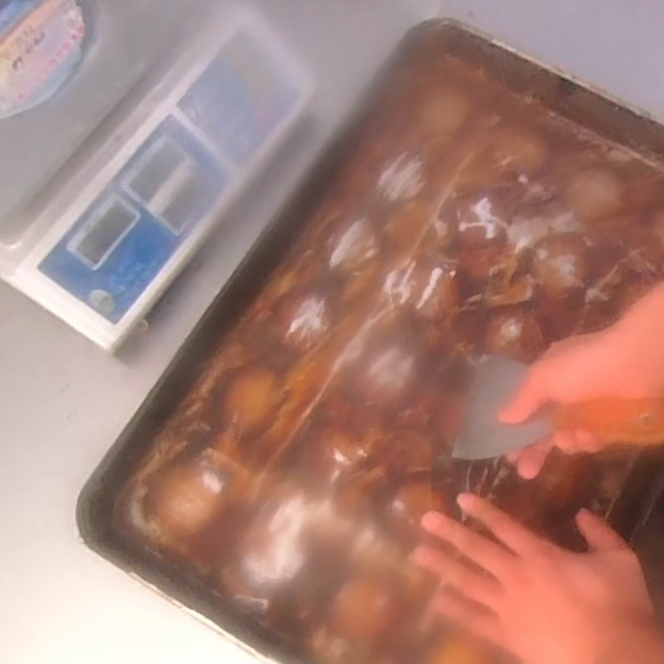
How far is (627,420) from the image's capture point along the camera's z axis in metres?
0.42

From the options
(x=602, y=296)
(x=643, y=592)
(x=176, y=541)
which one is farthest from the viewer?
(x=602, y=296)

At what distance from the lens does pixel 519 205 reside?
2.049 ft

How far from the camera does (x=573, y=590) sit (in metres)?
0.43

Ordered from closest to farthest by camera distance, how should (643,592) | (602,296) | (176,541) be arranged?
(643,592)
(176,541)
(602,296)

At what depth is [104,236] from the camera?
56.0cm

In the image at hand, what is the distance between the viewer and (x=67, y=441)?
0.58 metres

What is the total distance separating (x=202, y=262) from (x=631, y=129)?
17.97 inches

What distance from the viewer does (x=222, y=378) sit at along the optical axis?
57.2cm

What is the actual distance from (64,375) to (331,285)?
0.866 ft

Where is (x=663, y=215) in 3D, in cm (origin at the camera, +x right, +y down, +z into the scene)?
(33.3, -11.6, 60.4)

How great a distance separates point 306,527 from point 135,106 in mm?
394

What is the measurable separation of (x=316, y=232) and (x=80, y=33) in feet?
0.88

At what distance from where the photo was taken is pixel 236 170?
61.5cm

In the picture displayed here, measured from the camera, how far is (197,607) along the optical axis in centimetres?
46.9

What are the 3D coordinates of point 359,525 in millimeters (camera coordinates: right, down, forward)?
(24, 170, 524)

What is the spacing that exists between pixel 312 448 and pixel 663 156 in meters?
0.46

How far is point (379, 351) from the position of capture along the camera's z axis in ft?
1.91

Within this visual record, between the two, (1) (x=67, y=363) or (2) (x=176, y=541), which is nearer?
(2) (x=176, y=541)

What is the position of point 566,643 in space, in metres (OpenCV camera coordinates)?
(0.170, 0.225, 0.414)

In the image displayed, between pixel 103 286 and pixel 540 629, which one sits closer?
pixel 540 629

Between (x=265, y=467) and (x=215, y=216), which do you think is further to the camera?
(x=215, y=216)

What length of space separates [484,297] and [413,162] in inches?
6.60
